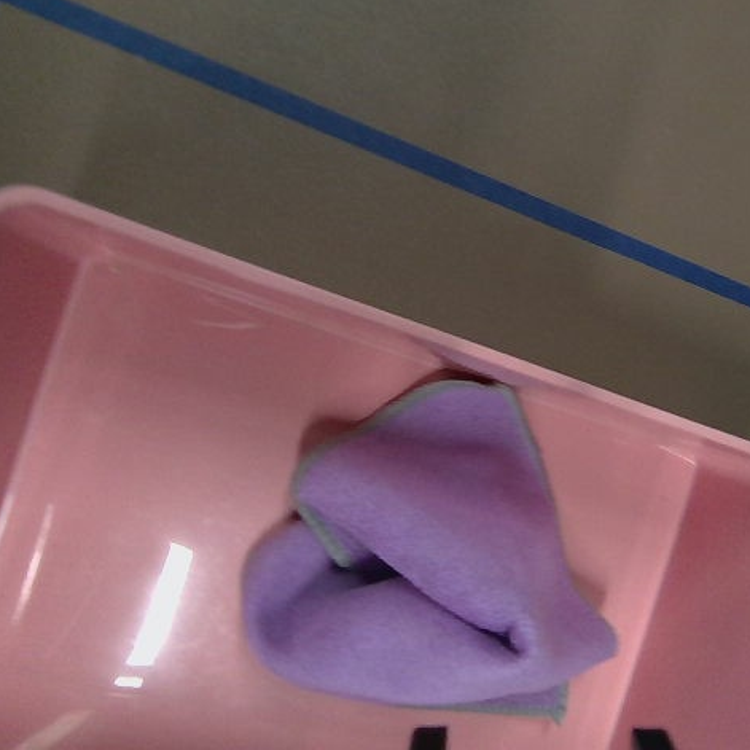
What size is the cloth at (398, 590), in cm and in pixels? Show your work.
Actual size ≈ 13.6 cm
Endpoints: (255, 650), (556, 525)
Size in pixels = √((556 − 255)² + (650 − 525)²) = 326 px
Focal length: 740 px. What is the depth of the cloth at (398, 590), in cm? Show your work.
Distance = focal length × actual size / size in pixels = 740 × 13.6 / 326 = 30.9 cm
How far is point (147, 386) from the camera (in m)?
0.30
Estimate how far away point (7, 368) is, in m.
0.24
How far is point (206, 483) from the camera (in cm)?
30.9
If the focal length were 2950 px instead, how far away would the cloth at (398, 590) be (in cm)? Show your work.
Distance = focal length × actual size / size in pixels = 2950 × 13.6 / 326 = 123.1 cm
